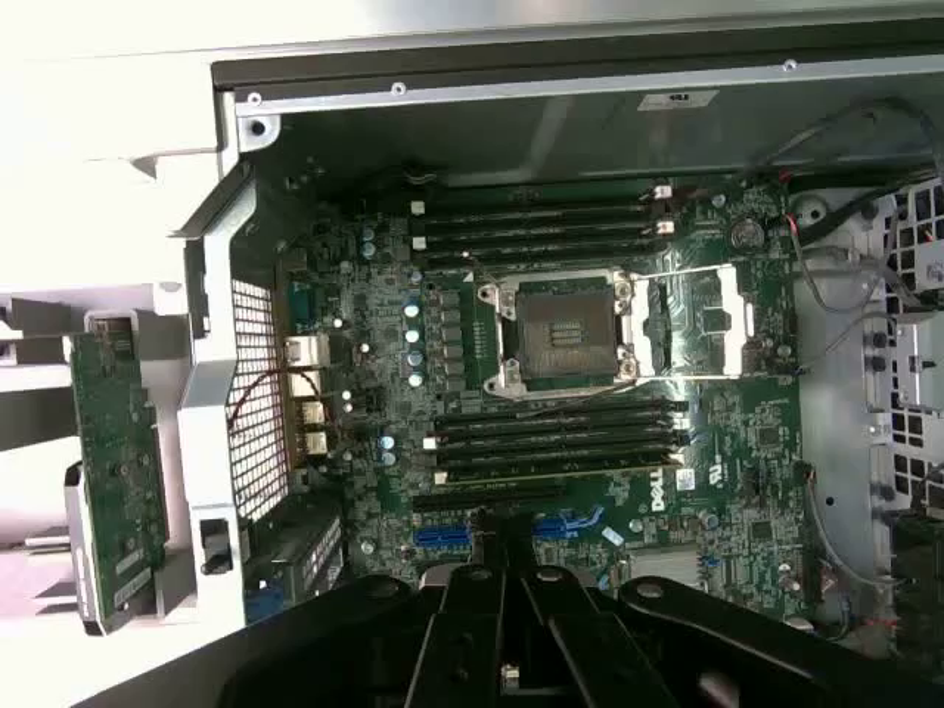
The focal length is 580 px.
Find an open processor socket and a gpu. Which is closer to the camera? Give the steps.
Open processor socket: at (561, 332), depth ≈ 35.1 cm
Gpu: at (115, 457), depth ≈ 30.9 cm
Comparison: 30.9 < 35.1
Answer: gpu
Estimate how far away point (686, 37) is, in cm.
20.1
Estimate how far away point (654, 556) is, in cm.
35.2
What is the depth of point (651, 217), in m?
0.344
